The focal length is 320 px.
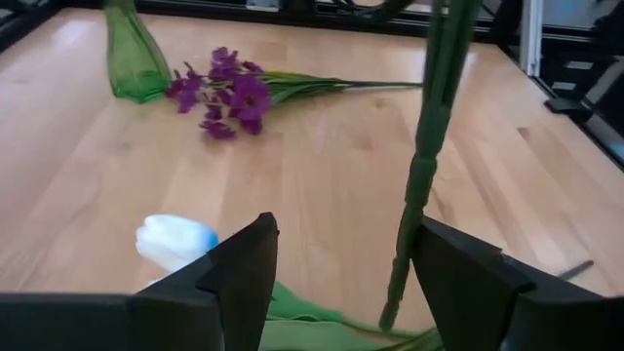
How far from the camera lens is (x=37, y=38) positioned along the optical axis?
419 mm

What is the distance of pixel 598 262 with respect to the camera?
0.260 meters

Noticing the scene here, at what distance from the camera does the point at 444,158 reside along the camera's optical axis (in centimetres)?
33.2

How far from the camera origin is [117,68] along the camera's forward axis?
1.060 ft

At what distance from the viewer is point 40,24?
44.5 centimetres

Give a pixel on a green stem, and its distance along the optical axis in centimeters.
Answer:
(421, 185), 8.6 centimeters

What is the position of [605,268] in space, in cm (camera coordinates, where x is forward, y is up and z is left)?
(25.7, -7.4, -23.9)

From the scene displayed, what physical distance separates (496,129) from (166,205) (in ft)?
1.225

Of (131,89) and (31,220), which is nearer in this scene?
(31,220)

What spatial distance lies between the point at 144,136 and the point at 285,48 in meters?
0.255

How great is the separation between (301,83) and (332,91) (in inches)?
1.94

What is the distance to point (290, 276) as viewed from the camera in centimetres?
22.5

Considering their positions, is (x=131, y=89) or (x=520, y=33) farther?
(x=520, y=33)

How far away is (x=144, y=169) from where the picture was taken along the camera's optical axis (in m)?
0.281

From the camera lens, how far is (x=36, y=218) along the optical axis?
236 mm

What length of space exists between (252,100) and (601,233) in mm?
344

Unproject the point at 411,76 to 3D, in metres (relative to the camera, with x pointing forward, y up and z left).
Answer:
(0.451, 0.146, -0.139)

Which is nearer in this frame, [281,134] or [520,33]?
[281,134]
